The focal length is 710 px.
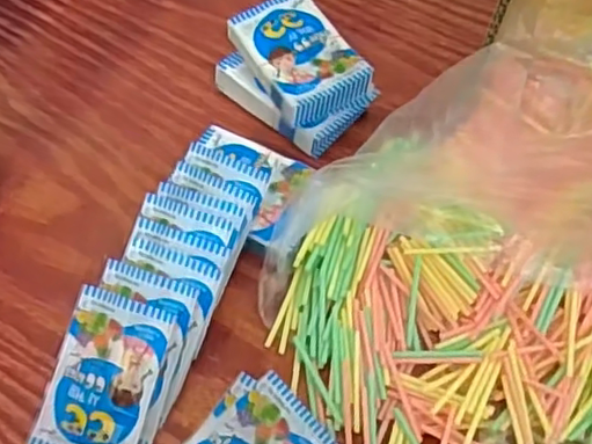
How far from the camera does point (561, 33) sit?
18.20 inches

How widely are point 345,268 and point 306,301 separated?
0.035 metres

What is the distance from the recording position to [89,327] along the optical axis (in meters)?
0.445

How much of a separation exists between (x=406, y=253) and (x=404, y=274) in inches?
0.55

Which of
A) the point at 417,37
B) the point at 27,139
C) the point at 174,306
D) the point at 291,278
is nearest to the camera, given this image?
the point at 174,306

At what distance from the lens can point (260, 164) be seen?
0.514 m

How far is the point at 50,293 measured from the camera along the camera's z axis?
49.0cm

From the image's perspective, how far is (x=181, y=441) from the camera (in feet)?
1.443

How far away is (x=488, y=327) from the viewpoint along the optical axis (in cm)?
45.7

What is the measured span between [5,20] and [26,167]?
0.569ft

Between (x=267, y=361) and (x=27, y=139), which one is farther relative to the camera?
(x=27, y=139)

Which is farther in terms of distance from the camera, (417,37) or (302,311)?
(417,37)

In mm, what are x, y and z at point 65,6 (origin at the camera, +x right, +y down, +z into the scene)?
(-209, -195, 643)

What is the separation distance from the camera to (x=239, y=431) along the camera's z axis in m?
0.442

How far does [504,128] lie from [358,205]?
107mm

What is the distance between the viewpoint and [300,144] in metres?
0.546

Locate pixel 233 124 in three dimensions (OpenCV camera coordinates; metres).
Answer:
(-0.048, -0.075, 0.547)

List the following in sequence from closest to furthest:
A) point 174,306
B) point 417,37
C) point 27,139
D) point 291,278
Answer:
point 174,306 < point 291,278 < point 27,139 < point 417,37

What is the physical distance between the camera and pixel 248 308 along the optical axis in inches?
19.13

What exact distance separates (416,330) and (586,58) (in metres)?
0.209

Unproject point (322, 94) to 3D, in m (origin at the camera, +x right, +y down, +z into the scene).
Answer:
(0.020, -0.094, 0.527)

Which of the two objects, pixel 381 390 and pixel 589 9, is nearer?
pixel 381 390

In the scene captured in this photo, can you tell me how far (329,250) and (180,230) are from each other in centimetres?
10.1
